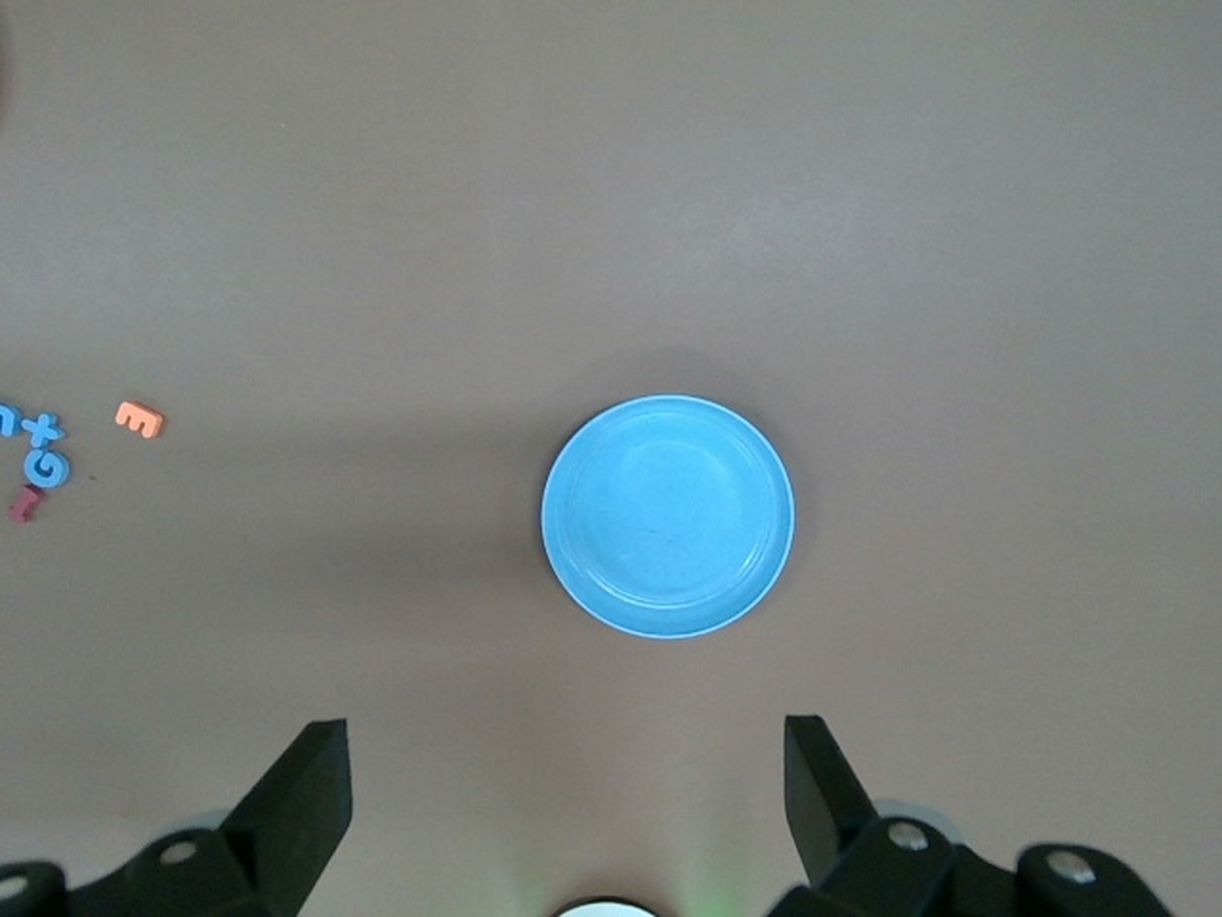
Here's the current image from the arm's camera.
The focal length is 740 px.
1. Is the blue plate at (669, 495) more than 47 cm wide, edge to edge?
no
